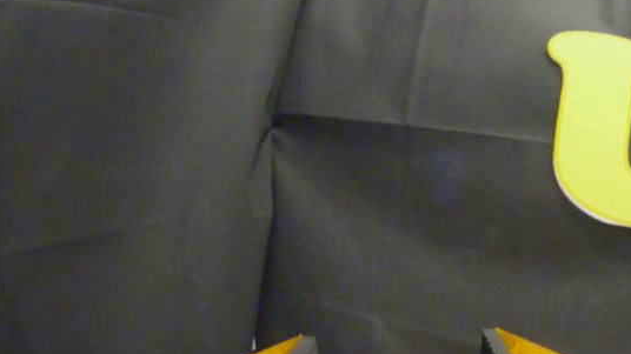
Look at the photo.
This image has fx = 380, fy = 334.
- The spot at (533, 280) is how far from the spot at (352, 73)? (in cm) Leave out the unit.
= 52.0
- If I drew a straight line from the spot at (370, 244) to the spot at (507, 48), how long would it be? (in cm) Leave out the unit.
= 45.1
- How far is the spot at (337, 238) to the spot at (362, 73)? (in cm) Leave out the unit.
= 34.6
